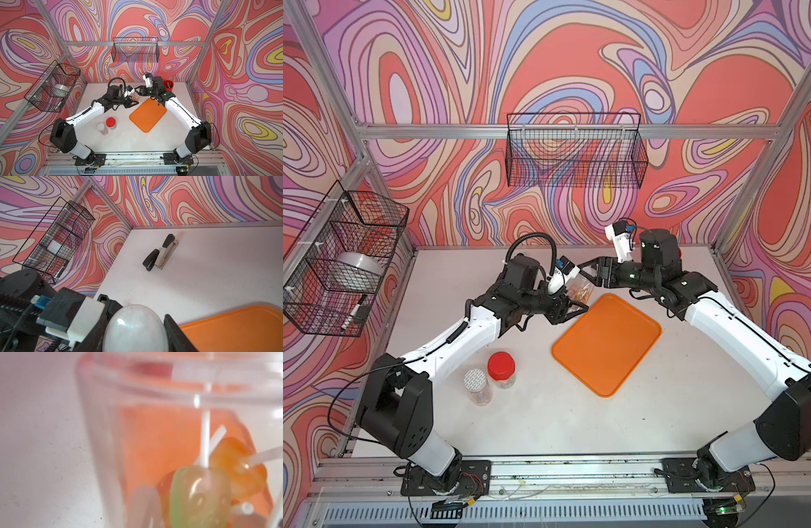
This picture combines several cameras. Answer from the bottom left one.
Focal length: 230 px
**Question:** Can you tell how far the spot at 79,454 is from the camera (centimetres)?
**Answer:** 34.5 centimetres

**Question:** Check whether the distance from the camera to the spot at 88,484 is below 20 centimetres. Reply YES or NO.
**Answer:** NO

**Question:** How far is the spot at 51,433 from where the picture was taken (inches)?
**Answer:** 14.1 inches

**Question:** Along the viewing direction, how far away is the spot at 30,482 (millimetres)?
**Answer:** 329 millimetres

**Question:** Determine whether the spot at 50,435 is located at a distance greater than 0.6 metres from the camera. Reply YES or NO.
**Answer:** NO

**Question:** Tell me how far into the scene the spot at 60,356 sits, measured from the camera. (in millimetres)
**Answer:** 422 millimetres

